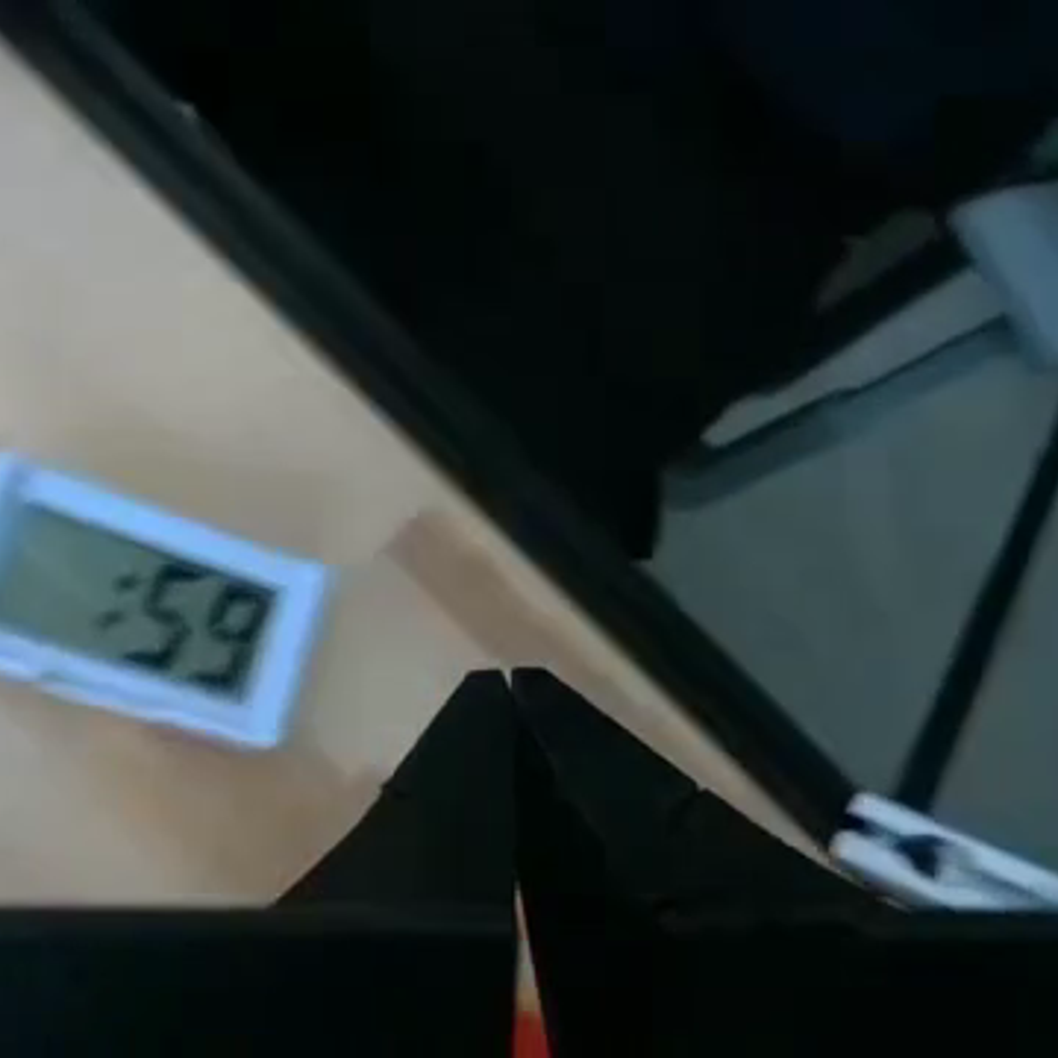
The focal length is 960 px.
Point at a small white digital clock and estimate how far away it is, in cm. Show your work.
Location: (101, 601)
Edges: (92, 703), (155, 510)
Size in the image = sqrt((155 - 92)^2 + (703 - 510)^2) = 203 px
Actual size ≈ 3.4 cm
Depth = focal length * actual size / size in the image = 960 * 3.4 / 203 = 16.1 cm
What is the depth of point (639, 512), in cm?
22.8
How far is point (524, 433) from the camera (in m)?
0.22
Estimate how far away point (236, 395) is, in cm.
19.4
